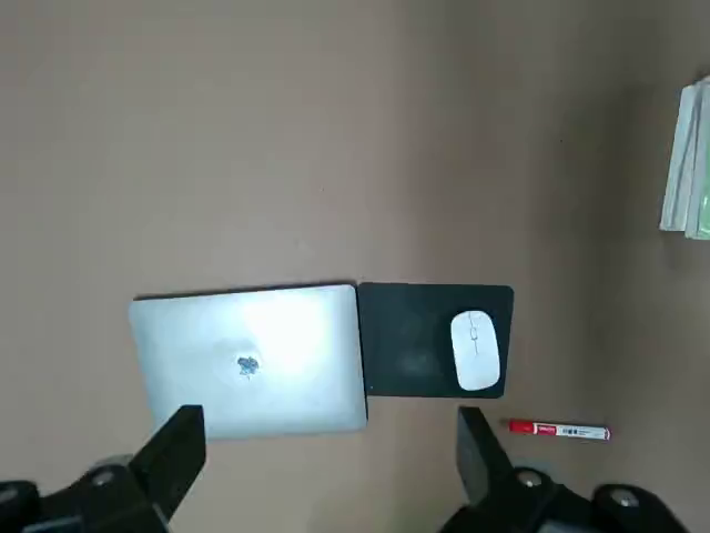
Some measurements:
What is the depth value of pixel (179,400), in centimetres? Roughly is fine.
60 cm
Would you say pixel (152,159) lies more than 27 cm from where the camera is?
Yes
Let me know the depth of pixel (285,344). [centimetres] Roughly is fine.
58 cm
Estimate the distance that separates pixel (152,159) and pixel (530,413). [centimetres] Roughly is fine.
62 cm
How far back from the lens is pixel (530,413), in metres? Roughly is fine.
0.61 m
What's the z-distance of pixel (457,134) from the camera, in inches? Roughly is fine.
21 in
